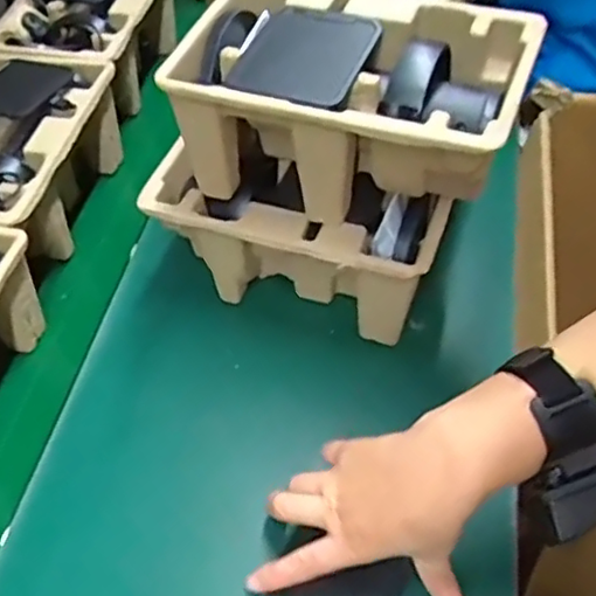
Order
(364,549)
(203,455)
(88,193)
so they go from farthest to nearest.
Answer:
(88,193) > (203,455) > (364,549)

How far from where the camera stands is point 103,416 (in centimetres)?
56.7

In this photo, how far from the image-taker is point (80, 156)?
71.4 centimetres

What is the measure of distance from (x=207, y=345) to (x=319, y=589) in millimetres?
225

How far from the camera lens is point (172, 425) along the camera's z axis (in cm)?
56.8

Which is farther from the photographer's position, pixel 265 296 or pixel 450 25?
pixel 265 296

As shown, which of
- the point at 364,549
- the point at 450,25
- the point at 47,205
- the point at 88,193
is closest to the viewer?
the point at 364,549

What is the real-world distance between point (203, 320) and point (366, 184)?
0.191 metres

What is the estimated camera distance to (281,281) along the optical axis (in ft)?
2.061

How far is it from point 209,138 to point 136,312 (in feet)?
0.610

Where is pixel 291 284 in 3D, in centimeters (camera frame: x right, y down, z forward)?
(-0.6, -1.2, 62.2)

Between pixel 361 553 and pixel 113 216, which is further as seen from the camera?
pixel 113 216

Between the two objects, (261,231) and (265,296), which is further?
(265,296)

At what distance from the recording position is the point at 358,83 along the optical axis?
461 mm

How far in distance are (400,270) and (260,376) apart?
0.158m

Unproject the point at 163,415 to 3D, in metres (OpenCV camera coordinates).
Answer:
(-0.111, 0.096, 0.571)

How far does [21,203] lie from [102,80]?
0.557ft

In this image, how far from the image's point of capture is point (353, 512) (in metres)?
0.415

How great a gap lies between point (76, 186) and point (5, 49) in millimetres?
152

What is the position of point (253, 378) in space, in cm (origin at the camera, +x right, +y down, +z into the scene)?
(-3.8, 6.7, 58.7)

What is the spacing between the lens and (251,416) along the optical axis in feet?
1.871

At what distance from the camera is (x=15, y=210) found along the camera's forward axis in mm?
558

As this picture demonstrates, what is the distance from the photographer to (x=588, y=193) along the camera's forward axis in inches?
38.33
